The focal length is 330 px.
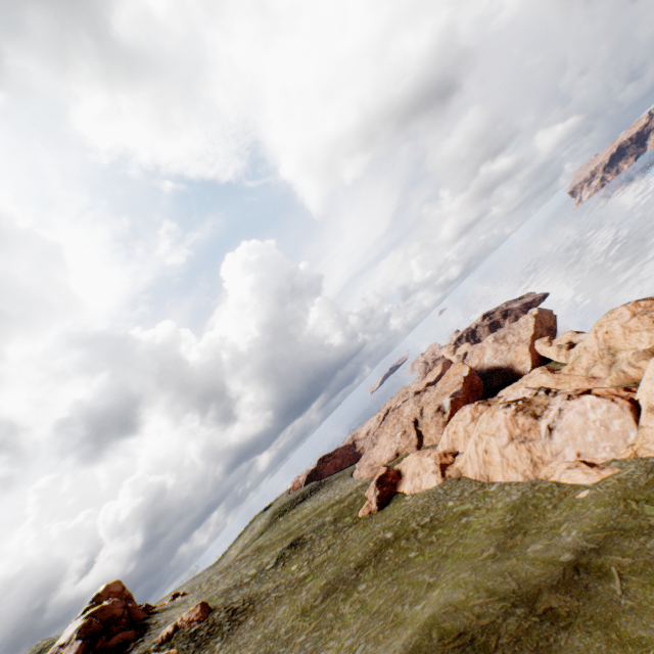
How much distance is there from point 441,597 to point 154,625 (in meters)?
37.8

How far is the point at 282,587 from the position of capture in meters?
36.3

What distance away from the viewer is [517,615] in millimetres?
14055

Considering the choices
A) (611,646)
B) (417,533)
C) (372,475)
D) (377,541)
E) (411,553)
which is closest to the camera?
(611,646)

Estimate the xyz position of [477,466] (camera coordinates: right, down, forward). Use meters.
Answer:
(16.54, 15.30, 35.88)

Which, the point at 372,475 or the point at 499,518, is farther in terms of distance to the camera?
the point at 372,475

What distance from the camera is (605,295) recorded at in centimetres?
7762

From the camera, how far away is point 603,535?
55.3 ft

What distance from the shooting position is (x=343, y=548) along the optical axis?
1526 inches

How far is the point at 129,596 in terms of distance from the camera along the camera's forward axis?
4772 centimetres

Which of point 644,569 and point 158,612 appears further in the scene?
point 158,612

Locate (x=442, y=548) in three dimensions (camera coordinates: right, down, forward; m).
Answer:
(9.37, 17.88, 26.42)

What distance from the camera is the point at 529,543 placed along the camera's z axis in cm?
1978

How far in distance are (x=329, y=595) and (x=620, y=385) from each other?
3923 cm

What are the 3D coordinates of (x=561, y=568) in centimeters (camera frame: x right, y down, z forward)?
(1125, 1159, 1569)

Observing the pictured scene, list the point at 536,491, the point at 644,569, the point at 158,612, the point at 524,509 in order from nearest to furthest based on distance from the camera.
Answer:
the point at 644,569, the point at 524,509, the point at 536,491, the point at 158,612

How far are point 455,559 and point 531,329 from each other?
231ft

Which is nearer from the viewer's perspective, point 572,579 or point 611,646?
point 611,646

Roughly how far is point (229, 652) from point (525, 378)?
55.0 m

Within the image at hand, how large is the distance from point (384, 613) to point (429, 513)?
14.4 metres

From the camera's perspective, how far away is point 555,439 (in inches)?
1138

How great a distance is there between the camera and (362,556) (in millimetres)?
32531

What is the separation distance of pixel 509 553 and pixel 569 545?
140 inches
